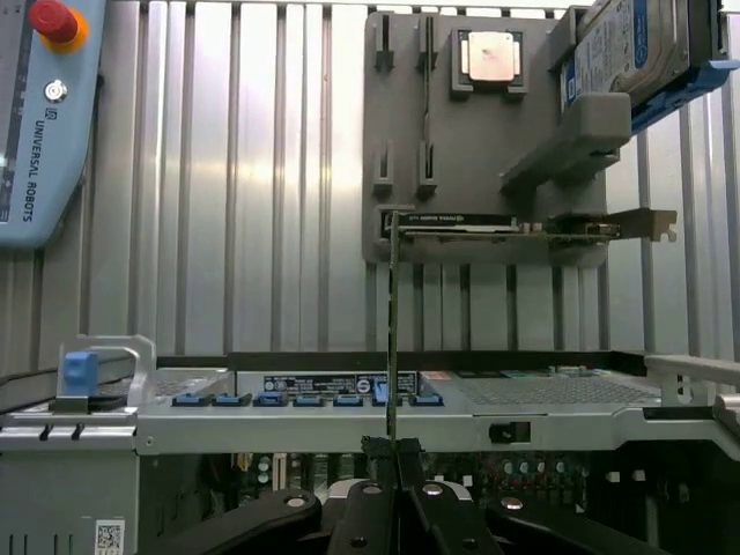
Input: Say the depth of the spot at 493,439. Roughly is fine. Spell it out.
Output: two hundred twelve millimetres
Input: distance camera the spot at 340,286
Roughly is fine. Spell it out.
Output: three hundred eighty-one millimetres
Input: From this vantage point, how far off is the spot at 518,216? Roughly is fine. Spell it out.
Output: three hundred eighty-four millimetres
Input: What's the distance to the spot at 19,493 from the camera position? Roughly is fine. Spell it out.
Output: two hundred seven millimetres
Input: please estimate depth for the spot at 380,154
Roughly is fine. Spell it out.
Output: three hundred seventy-one millimetres
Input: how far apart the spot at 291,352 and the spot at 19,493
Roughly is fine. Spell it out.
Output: one hundred ninety millimetres
